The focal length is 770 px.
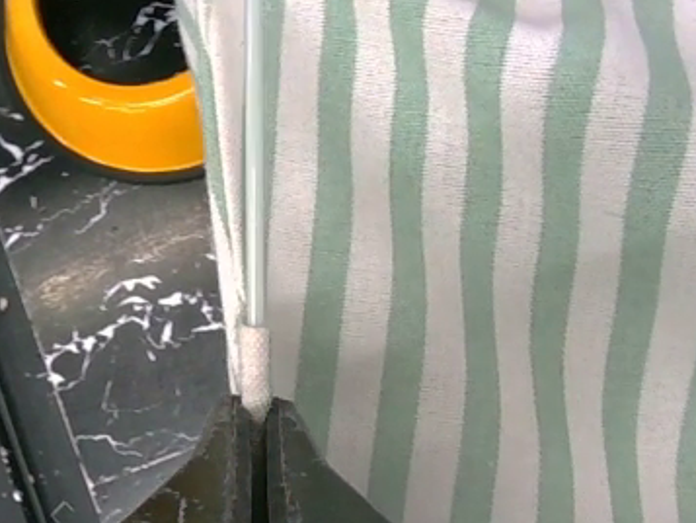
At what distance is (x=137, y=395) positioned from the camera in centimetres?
44.5

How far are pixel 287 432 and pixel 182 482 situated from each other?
26 millimetres

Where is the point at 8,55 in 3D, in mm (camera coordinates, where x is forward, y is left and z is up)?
(479, 217, 132)

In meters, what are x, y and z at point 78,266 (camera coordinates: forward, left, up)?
(0.459, 0.166, -0.003)

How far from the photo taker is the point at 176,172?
463 mm

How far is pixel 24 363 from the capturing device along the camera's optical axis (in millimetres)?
455

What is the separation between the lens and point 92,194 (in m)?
0.47

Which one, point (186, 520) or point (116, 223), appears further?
point (116, 223)

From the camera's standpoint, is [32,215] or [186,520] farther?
[32,215]

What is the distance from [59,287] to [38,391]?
66mm

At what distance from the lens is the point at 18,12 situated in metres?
0.44

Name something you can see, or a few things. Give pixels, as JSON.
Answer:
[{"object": "pole", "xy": [252, 79]}]

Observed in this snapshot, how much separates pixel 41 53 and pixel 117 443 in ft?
0.76

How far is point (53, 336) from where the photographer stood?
1.483 ft

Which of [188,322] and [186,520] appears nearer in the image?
[186,520]

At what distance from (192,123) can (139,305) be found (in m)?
0.11

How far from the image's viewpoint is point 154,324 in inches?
17.75

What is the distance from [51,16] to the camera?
1.591 feet
